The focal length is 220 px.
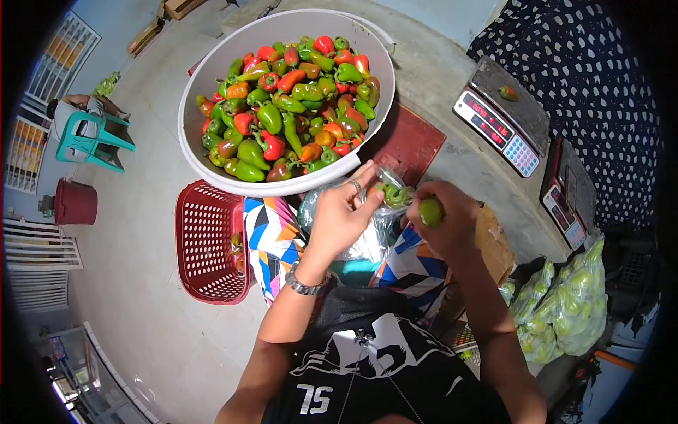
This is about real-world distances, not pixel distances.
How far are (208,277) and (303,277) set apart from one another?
666mm

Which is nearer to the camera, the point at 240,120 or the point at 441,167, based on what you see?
the point at 240,120

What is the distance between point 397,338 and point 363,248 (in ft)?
0.948

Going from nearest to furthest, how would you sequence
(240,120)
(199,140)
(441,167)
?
(240,120)
(199,140)
(441,167)

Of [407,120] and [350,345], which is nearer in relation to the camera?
[350,345]

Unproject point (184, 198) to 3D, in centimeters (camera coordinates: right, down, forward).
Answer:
(-56.1, -4.6, 65.2)

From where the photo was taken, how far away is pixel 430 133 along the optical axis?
22.78 inches

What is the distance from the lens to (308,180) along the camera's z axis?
1.332 ft

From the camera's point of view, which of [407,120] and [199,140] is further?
[407,120]

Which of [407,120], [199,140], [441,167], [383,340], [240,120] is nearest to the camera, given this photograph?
[383,340]

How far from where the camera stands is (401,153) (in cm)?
58.1

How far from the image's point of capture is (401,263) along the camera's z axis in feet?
1.602

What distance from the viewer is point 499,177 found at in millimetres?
551

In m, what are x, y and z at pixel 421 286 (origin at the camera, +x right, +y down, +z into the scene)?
(0.188, 0.170, 0.440)

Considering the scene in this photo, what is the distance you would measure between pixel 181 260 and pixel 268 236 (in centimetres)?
47.9

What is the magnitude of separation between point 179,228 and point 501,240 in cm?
128.3

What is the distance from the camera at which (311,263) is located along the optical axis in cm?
31.4

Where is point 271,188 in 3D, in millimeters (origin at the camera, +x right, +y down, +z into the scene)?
(-129, -43, 410)

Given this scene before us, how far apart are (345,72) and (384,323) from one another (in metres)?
0.547

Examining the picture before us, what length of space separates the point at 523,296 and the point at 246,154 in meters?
1.054

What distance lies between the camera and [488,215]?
73.1cm

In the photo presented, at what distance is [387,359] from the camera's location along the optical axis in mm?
254

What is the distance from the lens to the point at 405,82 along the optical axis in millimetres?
568
